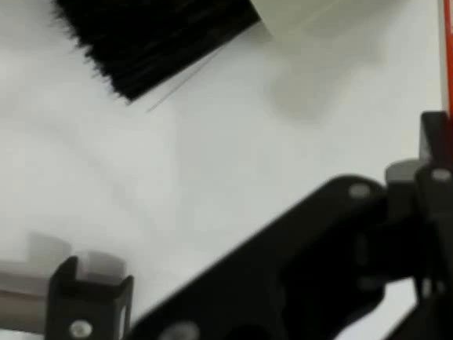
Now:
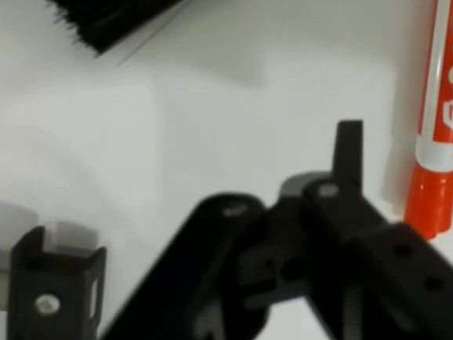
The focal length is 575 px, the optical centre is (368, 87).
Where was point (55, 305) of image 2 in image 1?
[87, 330]
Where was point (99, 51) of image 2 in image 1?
[130, 100]
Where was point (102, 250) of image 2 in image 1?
[129, 279]
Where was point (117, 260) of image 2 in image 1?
[142, 287]
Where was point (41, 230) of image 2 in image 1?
[74, 260]
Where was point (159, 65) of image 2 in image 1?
[185, 111]
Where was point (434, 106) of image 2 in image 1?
hidden
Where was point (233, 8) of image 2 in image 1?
[254, 59]
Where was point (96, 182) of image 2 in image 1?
[125, 216]
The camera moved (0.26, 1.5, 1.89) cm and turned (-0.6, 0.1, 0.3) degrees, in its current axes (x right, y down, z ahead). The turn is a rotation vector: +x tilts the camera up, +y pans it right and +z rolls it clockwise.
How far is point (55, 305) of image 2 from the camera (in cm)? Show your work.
Match in image 1: (87, 330)
Lens distortion: small
Without the rotation = (87, 330) rotated by (0.6, -0.1, -0.3) degrees = (88, 325)
Disparity in x = 88 - 55 = 33 px
Pixels from centre = 88 - 368 = -280 px
Depth = (focal length × move right - pixels from centre × move ahead) / disparity = (575 × 0.26 - (-280) × 1.89) / 33 = (149.5 - (-529.2)) / 33 = 678.7 / 33 = 20.6 cm
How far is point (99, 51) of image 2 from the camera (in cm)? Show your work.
Match in image 1: (130, 100)
Lens distortion: small
Without the rotation = (130, 100) rotated by (0.6, -0.1, -0.3) degrees = (129, 95)
Disparity in y = 95 - 51 = 44 px
Pixels from centre = 95 - 87 = 8 px
Depth = (focal length × move down - pixels from centre × move ahead) / disparity = (575 × 1.5 - 8 × 1.89) / 44 = (862.5 - 15.12) / 44 = 847.38 / 44 = 19.3 cm
